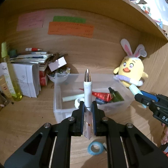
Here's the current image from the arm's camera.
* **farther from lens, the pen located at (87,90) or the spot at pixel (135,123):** spot at pixel (135,123)
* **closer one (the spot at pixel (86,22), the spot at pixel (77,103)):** spot at pixel (77,103)
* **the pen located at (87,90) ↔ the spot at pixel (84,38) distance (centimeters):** 32.3
